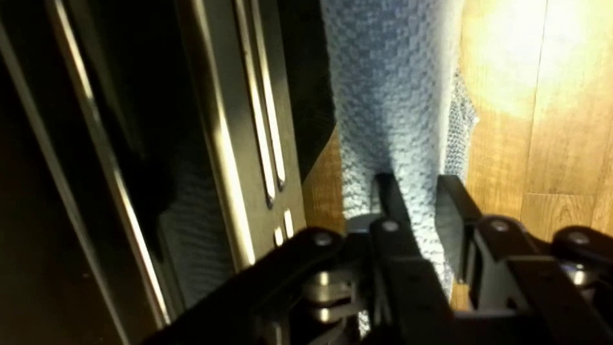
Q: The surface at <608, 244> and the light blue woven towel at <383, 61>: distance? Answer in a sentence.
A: The Euclidean distance from the surface at <608, 244> to the light blue woven towel at <383, 61> measures 0.087 metres.
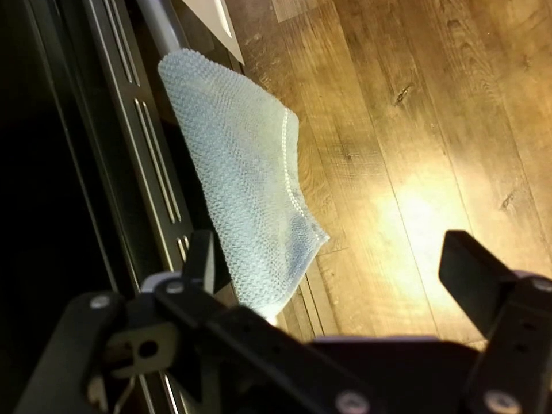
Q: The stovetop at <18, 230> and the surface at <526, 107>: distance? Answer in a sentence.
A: The Euclidean distance from the stovetop at <18, 230> to the surface at <526, 107> measures 1.119 metres.
